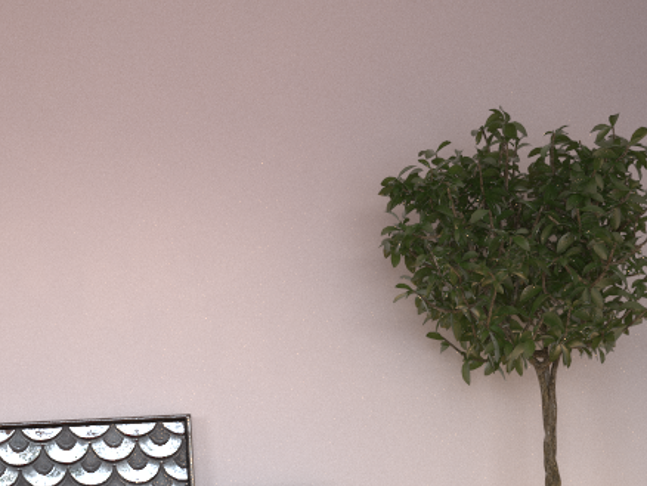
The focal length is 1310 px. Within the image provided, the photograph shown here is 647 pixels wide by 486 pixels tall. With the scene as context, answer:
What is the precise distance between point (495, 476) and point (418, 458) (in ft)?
0.79

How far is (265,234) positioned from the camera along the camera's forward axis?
12.6 ft

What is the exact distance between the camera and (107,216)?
375 cm

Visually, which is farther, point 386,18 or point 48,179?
point 386,18

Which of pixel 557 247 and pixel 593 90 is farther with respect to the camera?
pixel 593 90

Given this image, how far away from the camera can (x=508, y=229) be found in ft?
11.8

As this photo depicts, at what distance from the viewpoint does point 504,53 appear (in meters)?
4.10

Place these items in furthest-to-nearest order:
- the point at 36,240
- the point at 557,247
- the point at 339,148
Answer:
the point at 339,148
the point at 36,240
the point at 557,247

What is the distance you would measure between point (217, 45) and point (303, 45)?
0.84ft

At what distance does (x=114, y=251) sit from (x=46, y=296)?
234mm

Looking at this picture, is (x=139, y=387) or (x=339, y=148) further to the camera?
(x=339, y=148)

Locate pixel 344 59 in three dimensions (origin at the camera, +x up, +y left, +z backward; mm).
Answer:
(535, -57, -3980)

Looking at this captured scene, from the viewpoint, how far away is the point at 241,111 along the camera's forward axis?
3882 mm

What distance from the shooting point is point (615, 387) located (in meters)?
4.04

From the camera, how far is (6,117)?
146 inches

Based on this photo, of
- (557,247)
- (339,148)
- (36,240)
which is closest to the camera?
(557,247)

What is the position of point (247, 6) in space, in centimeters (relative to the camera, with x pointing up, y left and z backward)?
(69, 23, -393)

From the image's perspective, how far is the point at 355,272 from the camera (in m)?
3.90

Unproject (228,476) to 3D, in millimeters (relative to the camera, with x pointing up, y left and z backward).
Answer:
(-670, 271, -3725)

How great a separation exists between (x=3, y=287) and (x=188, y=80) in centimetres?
81

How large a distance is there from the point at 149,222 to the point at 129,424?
59 cm

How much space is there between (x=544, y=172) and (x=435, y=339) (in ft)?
1.84

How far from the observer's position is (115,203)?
3758 millimetres
